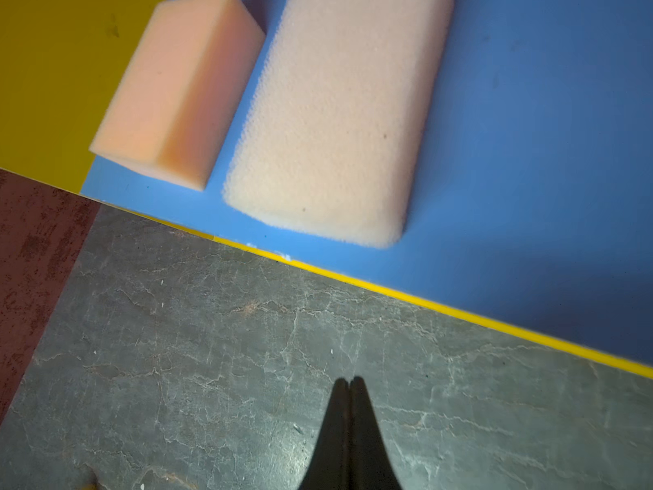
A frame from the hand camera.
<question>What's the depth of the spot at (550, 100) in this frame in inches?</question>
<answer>4</answer>
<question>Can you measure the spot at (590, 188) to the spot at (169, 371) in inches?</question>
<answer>16</answer>
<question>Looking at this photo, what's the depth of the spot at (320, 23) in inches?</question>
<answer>4</answer>
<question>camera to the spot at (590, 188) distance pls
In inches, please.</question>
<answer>3</answer>
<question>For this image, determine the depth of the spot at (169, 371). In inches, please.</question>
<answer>13</answer>
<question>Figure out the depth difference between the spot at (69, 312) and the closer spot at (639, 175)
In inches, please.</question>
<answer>16</answer>
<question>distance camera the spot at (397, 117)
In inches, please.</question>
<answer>3</answer>
